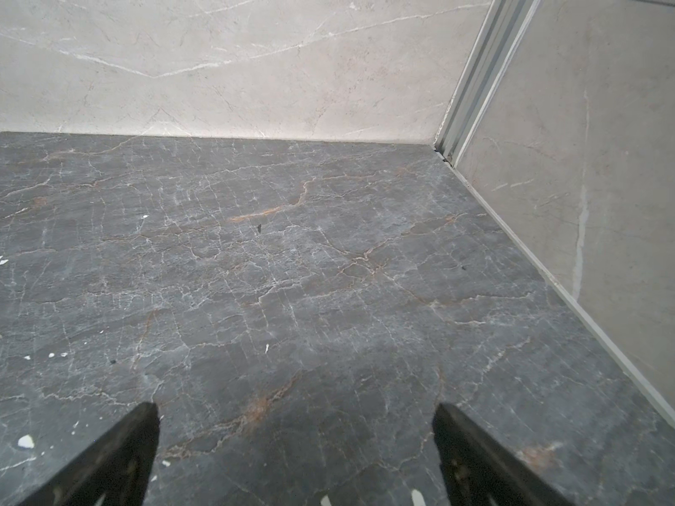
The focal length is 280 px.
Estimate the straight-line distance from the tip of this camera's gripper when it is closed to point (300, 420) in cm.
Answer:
8.4

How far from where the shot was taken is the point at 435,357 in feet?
0.698

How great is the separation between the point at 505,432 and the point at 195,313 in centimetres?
21.4

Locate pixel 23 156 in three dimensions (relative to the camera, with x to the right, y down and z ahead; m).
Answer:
(-0.355, -0.102, 0.276)

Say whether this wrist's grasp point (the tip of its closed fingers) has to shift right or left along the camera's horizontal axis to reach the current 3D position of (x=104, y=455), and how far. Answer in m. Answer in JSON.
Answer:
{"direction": "left", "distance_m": 0.045}

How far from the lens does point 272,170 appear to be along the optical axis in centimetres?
33.8

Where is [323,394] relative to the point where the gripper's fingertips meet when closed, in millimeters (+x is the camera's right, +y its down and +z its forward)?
(3, 32, 85)

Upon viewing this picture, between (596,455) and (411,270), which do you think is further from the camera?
(411,270)

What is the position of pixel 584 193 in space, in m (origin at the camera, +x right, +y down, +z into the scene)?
(0.250, -0.057, 0.328)

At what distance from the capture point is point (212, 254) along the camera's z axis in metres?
0.236

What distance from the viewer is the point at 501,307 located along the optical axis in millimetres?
256

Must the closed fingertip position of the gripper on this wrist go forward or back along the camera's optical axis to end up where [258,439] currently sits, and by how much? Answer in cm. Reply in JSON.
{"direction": "forward", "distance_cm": 6.1}

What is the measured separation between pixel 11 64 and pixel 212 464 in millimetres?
483

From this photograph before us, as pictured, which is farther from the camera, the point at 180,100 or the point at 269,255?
the point at 180,100

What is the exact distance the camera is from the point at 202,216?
265mm

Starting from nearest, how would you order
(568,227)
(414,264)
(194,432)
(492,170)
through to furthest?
(194,432)
(414,264)
(568,227)
(492,170)

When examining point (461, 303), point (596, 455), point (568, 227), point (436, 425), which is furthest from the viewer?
point (568, 227)

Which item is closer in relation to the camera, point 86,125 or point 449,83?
point 86,125

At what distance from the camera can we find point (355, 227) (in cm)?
29.4

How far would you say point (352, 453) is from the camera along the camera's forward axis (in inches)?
6.35

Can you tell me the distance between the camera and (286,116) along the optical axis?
414mm

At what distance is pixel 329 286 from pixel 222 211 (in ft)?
0.436

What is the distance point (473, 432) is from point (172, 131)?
0.462m

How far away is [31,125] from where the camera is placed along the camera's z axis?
0.325 metres

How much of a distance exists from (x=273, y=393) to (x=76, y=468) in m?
0.121

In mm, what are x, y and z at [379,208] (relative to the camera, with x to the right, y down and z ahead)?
(44, -46, 321)

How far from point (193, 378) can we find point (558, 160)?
0.414 metres
